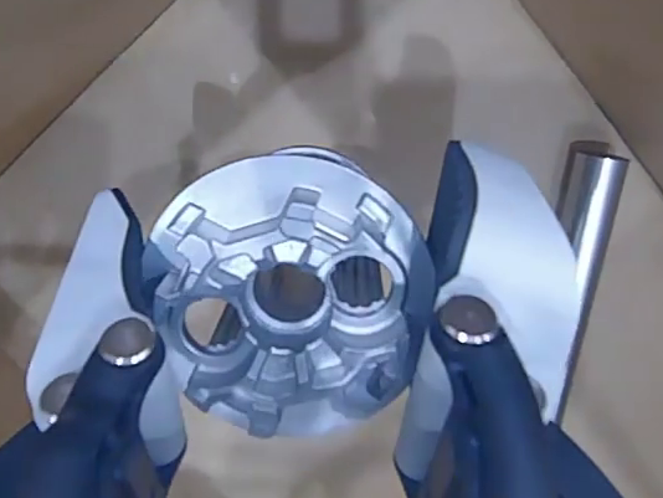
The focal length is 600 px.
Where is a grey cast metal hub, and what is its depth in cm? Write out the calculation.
Location: (289, 237)
Opposite edges: (248, 159), (338, 427)
Apparent span = √((338 − 248)² + (427 − 159)²) = 283 px
True span ≈ 5.2 cm
Depth = focal length × true span ÷ apparent span = 600 × 5.2 ÷ 283 = 11.0 cm
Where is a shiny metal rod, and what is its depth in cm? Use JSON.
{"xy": [594, 174], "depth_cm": 19.2}
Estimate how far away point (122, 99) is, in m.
0.200
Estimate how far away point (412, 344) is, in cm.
10.9
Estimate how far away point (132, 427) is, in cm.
8.1
